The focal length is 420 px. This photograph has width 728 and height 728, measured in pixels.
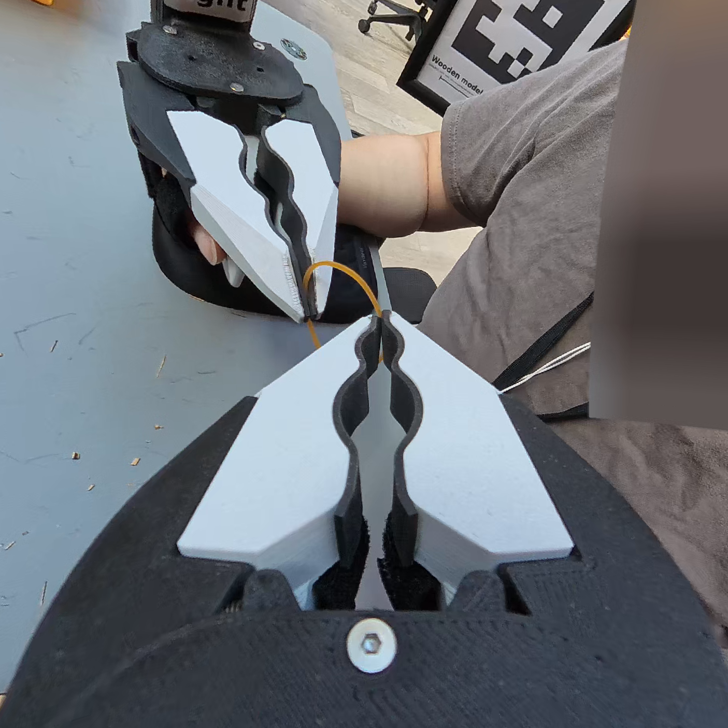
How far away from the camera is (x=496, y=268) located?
0.331 meters

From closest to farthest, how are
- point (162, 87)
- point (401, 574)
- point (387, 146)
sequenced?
1. point (162, 87)
2. point (401, 574)
3. point (387, 146)

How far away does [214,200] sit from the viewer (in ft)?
0.520

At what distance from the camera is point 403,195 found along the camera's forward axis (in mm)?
402

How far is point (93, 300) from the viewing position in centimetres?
26.5

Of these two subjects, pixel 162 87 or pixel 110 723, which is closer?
pixel 110 723

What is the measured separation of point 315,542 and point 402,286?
57.3cm

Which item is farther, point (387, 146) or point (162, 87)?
point (387, 146)

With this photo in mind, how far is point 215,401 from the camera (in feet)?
0.908

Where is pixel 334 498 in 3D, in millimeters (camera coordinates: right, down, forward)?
(-5, 23, 74)

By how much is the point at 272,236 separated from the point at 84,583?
123 mm

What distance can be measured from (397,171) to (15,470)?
0.361 m

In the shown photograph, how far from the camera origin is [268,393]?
9.8 centimetres

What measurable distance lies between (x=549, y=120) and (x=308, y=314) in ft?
0.942

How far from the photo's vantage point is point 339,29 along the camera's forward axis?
7.771ft

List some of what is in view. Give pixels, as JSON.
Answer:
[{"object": "yellow-brown rubber band", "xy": [362, 282]}]

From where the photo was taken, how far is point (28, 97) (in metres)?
0.305

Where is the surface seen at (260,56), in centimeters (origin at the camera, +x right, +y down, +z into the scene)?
(-5.0, -15.2, 20.5)
